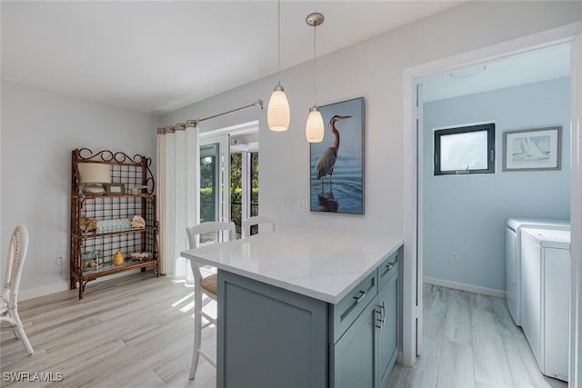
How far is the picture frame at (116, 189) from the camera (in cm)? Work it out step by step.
Endpoints: (104, 188), (125, 188)
True span ~ 27.6 cm
Span in pixels = 125 - 104 = 21 px
Focal length ~ 250 px
Distance = focal length * true span / span in pixels = 250 * 27.6 / 21 = 328.6 cm
